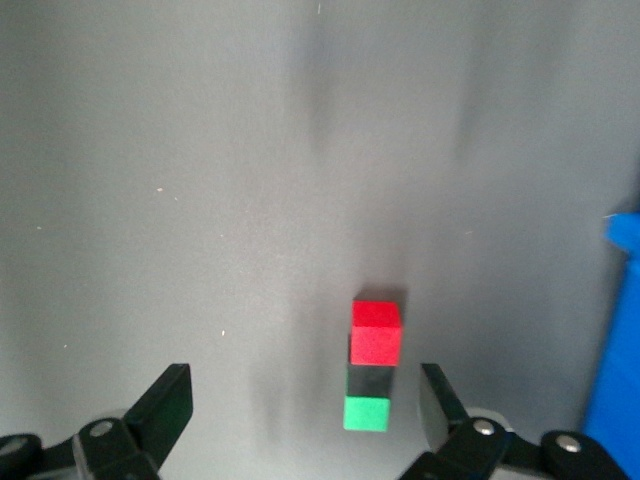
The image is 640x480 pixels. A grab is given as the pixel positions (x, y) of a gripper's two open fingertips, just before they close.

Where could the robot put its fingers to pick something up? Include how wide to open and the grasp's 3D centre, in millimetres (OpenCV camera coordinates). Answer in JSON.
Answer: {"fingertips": [[334, 400], [398, 402]], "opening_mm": 56, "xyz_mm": [38, 141, 341]}

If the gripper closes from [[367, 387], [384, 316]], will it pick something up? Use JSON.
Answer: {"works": false, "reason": "finger_hits_object"}

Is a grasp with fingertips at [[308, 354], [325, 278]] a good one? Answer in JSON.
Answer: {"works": false, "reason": "misses"}

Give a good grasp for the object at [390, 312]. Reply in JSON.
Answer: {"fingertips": [[336, 322], [409, 323]]}

